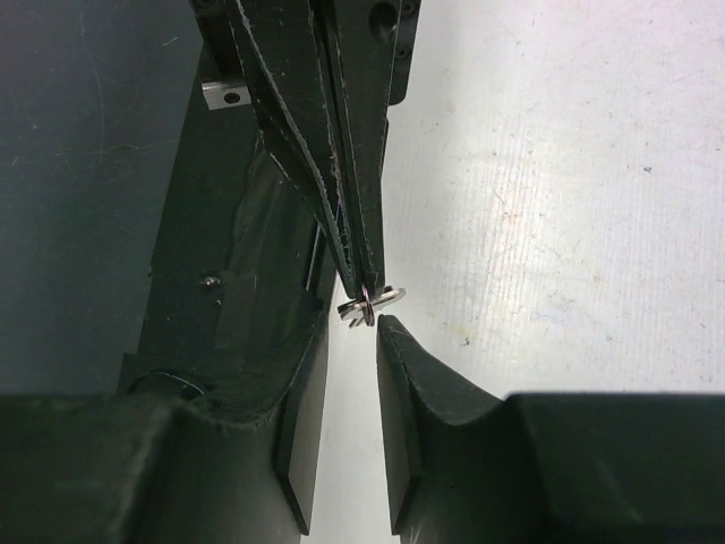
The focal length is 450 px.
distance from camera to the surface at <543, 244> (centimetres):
33.6
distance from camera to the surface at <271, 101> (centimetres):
14.8
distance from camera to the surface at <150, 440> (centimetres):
3.2
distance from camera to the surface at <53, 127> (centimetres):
40.5
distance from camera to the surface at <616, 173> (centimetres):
33.7
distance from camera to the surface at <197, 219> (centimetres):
37.4
